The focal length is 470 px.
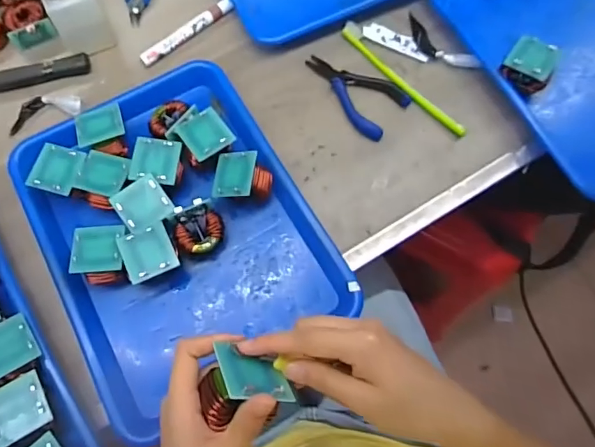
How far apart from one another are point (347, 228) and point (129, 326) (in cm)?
23.7

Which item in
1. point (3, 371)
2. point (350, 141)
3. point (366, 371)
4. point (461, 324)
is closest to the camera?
point (366, 371)

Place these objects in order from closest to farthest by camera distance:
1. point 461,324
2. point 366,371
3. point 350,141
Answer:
point 366,371, point 350,141, point 461,324

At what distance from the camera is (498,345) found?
117.7cm

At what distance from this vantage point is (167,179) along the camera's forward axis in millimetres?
447

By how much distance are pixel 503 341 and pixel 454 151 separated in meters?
0.80

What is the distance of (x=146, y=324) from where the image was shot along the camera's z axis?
0.45m

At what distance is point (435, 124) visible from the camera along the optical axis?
1.746 ft

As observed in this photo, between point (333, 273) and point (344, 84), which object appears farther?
point (344, 84)

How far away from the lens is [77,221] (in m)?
0.47

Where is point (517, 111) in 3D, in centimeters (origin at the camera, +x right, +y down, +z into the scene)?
(24.1, -12.4, 52.4)

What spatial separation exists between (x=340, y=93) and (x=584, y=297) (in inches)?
45.38

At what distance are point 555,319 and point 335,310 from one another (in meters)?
1.22

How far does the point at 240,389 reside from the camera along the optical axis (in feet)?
0.92

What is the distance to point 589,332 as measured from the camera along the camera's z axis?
4.512 feet

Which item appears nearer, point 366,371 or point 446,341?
point 366,371

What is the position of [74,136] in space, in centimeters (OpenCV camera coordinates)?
(-22.9, -8.9, 46.5)

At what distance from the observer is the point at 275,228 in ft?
1.58

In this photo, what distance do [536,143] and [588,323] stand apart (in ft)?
3.50

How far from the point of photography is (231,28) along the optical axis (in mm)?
552

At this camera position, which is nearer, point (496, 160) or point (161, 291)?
point (161, 291)

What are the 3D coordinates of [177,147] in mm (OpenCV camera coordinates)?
(-121, -77, 460)

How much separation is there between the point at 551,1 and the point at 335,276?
0.46 m
